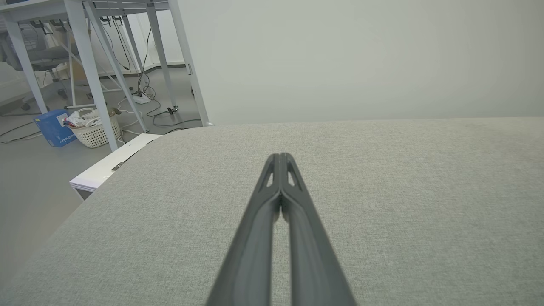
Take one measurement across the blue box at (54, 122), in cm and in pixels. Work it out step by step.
Physical size ≈ 21.8 cm
Endpoints: (48, 111), (65, 144)
Apparent size = √((65 − 48)² + (144 − 111)²) = 37 px
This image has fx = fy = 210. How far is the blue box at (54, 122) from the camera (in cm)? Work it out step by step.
Depth = focal length × physical size ÷ apparent size = 210 × 21.8 ÷ 37 = 123.7 cm
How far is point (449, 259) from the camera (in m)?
0.192
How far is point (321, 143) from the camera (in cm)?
37.6
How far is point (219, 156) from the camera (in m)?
0.371
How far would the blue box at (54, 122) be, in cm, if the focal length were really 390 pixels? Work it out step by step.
Depth = focal length × physical size ÷ apparent size = 390 × 21.8 ÷ 37 = 229.8 cm
